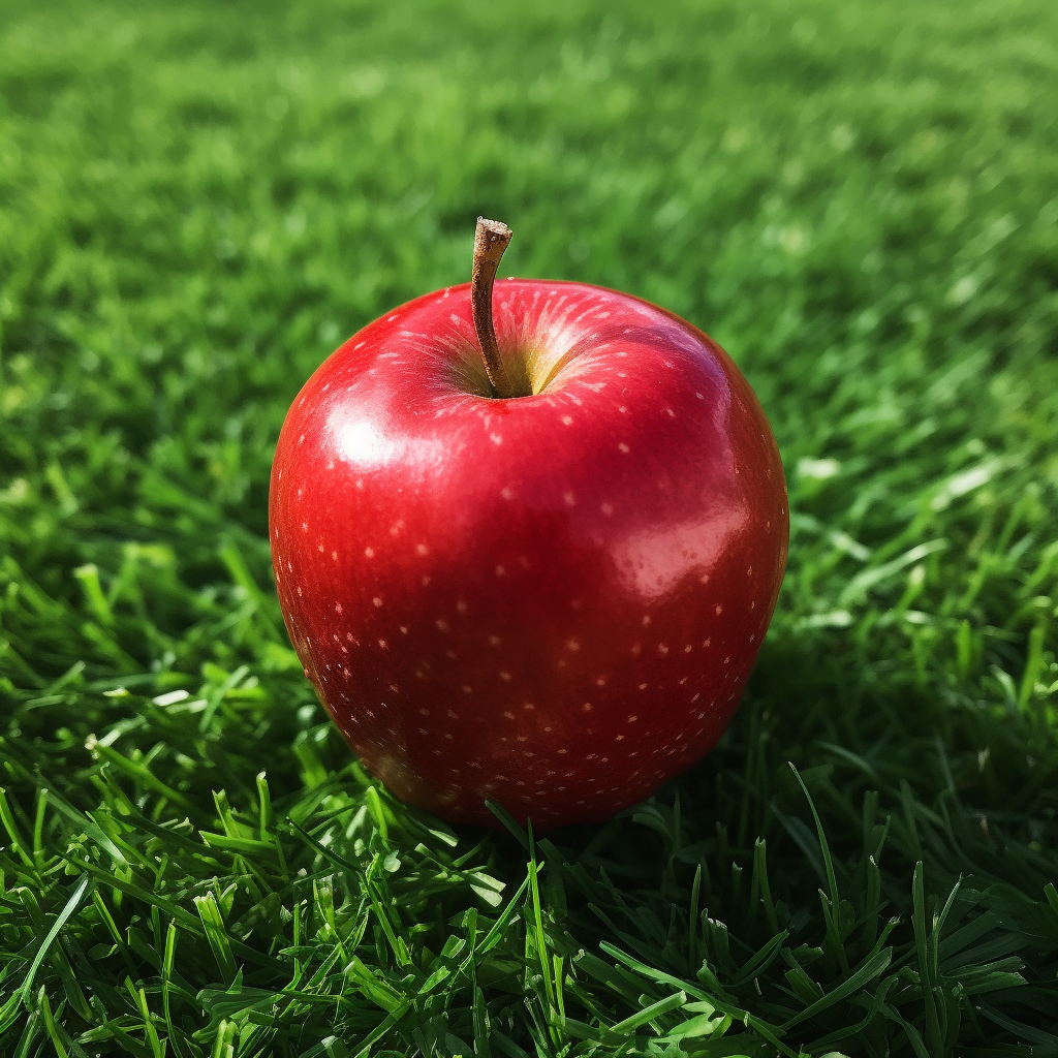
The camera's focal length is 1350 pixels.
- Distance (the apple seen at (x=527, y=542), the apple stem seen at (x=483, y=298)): 1.6 in
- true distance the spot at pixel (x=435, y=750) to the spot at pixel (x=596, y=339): 2.7 in
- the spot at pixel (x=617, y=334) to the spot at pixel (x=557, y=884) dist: 3.4 in
